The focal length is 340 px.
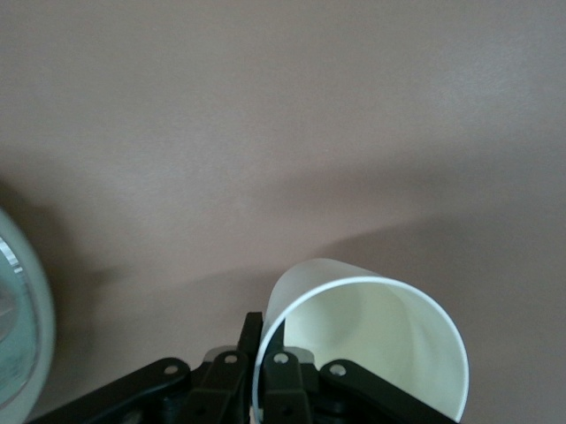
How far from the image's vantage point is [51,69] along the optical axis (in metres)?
0.252

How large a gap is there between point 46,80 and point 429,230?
0.308 metres

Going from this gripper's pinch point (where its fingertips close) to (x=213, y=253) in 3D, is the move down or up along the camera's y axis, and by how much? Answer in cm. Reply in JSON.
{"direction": "up", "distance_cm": 3.3}

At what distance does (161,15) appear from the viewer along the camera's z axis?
24.7 cm

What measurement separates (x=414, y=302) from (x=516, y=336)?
0.164 m

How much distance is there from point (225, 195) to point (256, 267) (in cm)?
6.0

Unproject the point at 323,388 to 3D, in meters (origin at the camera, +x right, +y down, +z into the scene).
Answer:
(0.012, 0.055, 0.109)

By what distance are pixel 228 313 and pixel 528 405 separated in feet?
0.819

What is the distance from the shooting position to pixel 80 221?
0.263 m

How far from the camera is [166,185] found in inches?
10.20

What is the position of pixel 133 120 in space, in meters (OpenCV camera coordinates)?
(-0.114, -0.071, 0.255)

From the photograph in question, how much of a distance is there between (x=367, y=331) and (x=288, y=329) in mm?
54

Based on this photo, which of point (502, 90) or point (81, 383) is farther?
point (81, 383)

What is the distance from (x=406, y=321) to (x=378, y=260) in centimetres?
8.2

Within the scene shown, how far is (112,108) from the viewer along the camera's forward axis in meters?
0.254

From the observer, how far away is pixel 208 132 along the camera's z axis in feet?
0.836

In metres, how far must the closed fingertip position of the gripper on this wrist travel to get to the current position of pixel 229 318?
0.111

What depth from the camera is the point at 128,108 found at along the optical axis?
0.254 metres

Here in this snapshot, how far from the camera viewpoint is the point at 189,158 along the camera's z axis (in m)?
0.257

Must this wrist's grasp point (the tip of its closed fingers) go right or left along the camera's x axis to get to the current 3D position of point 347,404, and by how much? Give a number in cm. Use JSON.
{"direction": "right", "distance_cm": 2.9}

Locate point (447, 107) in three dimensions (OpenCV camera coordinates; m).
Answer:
(0.118, -0.080, 0.250)

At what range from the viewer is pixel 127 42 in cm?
24.9

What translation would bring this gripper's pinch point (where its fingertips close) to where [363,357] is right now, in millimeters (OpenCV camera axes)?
(57, 22, 39)

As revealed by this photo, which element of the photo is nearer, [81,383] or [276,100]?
[276,100]
